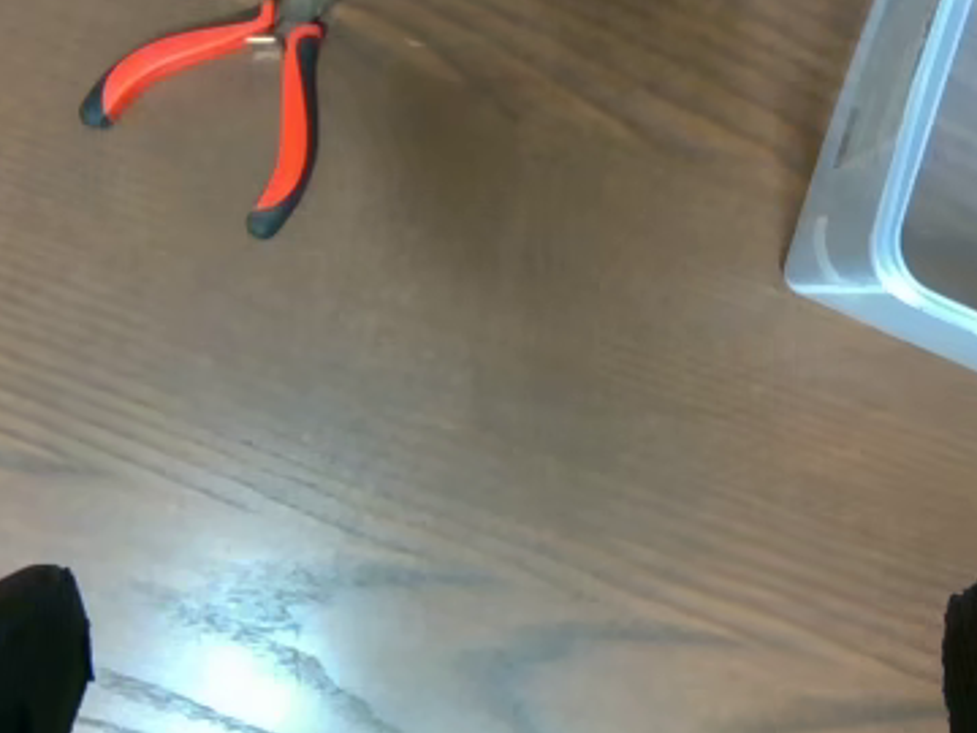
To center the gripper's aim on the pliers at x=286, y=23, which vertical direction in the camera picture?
That's a move up.
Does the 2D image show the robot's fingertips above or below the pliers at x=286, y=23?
In the 2D image, the robot's fingertips are below the pliers at x=286, y=23.
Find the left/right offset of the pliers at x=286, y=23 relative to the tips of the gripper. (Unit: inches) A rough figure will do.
About 3 inches left, I think.
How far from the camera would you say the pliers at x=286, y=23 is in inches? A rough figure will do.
About 13 inches from the camera.
